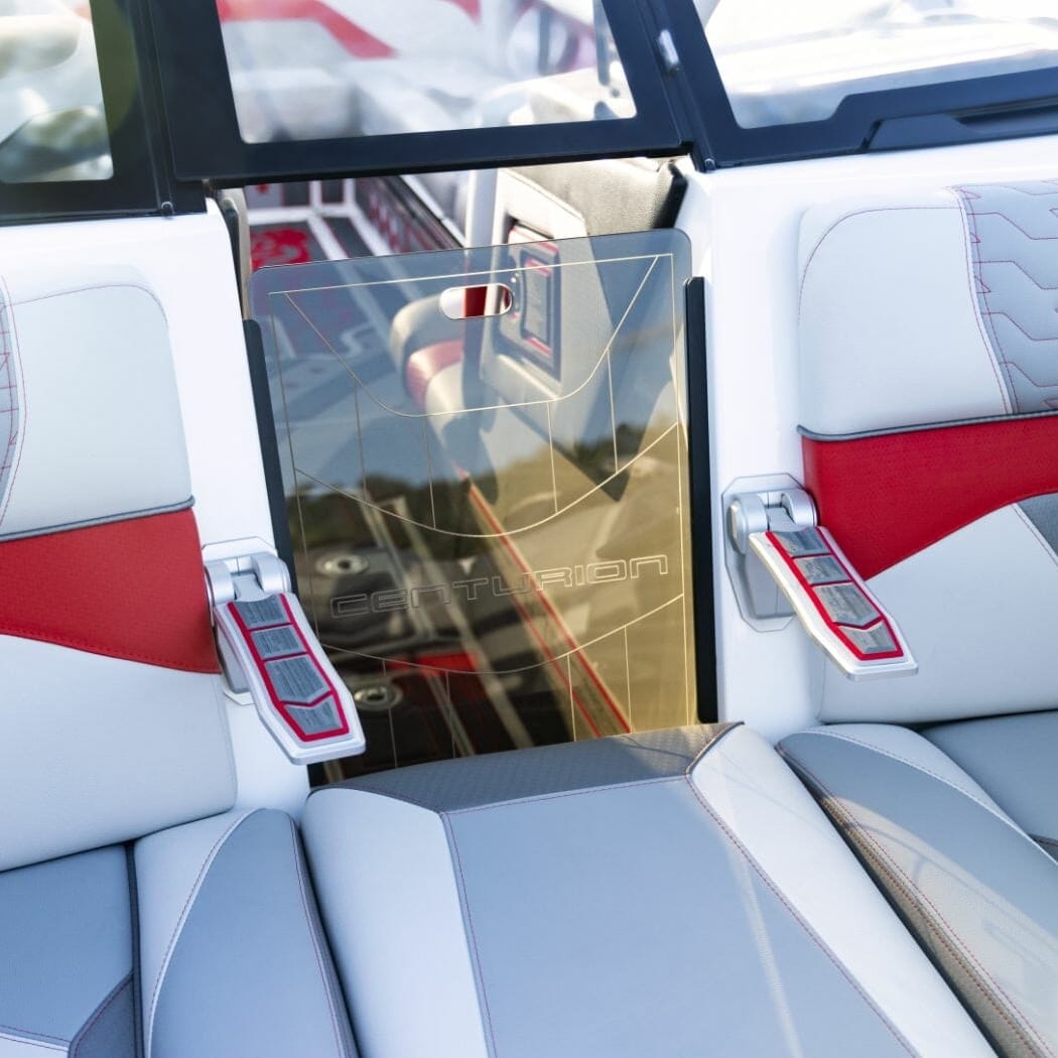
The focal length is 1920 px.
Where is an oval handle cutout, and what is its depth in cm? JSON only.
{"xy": [477, 300], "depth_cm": 230.3}
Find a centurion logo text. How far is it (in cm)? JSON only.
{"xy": [500, 586], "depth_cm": 238.9}
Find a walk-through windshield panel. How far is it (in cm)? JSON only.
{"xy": [489, 489], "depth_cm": 235.6}
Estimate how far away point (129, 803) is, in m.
2.176
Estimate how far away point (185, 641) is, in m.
2.196
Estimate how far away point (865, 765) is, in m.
2.251
